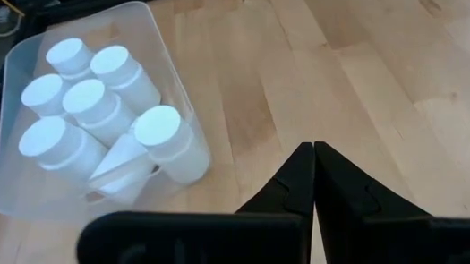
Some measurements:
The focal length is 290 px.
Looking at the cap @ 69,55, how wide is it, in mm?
35
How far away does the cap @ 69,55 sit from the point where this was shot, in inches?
11.0
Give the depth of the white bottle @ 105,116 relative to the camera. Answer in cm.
25.1
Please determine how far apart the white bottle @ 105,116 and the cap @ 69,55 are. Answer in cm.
8.3
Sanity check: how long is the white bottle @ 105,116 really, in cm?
5.8
